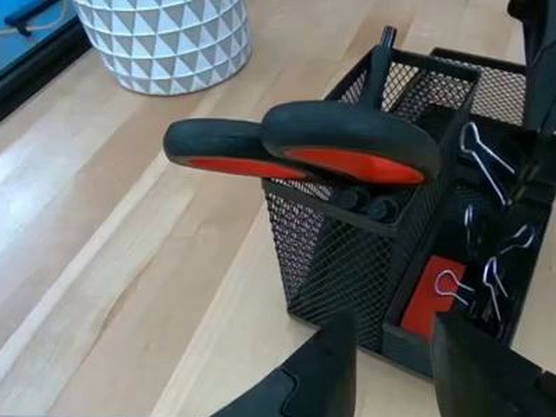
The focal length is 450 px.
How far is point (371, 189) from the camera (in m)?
0.149
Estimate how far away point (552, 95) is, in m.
0.191
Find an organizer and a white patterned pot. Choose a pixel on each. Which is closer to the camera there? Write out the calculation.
Organizer: pixel (344, 252), depth ≈ 16.9 cm
White patterned pot: pixel (171, 43), depth ≈ 33.7 cm
Compare the depths: 16.9 < 33.7
Answer: organizer
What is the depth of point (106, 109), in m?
0.363
